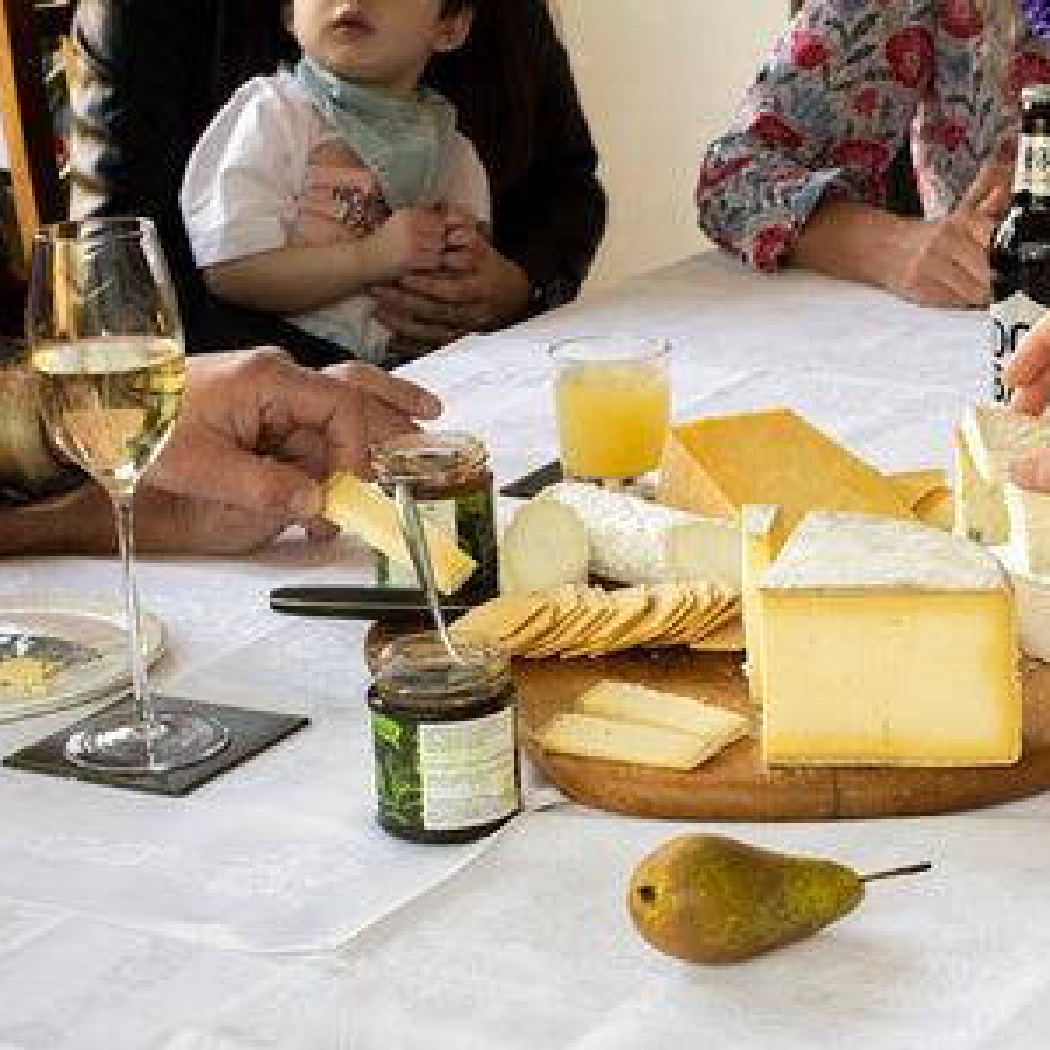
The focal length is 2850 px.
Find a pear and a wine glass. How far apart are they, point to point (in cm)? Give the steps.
Pear: pixel (736, 897), depth ≈ 101.7 cm
Wine glass: pixel (117, 435), depth ≈ 116.6 cm
Difference across the image ≈ 30.6 cm
Depth difference = 116.6 - 101.7 = 14.9 cm
Distance = sqrt(difference across the image^2 + depth difference^2) = sqrt(30.6^2 + 14.9^2) = 34.0 cm
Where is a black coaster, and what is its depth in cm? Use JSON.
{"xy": [173, 782], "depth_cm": 116.9}
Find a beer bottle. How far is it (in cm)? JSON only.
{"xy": [1041, 232], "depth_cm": 151.5}
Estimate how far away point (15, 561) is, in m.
1.438
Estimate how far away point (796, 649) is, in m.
1.146
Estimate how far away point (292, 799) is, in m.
1.159
